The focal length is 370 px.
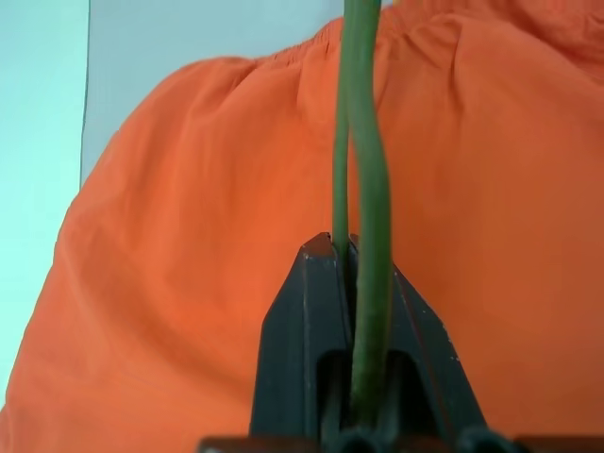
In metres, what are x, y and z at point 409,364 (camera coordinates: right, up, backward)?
(0.017, -0.023, -0.060)

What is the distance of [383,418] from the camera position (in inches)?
2.46

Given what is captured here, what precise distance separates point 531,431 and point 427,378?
0.099 meters

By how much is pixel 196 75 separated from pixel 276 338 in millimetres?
151

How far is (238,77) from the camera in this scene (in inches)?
6.58

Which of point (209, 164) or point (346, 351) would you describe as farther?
point (209, 164)

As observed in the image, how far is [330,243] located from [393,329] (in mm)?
25

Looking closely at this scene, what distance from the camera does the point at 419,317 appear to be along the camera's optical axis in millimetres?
67

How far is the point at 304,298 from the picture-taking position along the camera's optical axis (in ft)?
0.223

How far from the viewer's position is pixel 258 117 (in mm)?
152

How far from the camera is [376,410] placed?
6.3cm

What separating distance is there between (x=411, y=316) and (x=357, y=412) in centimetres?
1.9

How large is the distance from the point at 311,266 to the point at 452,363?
3.1 centimetres

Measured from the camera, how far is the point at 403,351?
0.199 ft

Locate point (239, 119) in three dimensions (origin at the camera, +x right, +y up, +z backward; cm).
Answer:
(-2.6, 4.4, -15.3)

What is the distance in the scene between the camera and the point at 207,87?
0.169 meters

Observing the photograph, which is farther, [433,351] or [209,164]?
[209,164]

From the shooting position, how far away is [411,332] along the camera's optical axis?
0.209ft

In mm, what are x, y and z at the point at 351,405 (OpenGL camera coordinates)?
(8, -31, -63)

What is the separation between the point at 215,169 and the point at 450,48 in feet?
0.349

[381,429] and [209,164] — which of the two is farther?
[209,164]
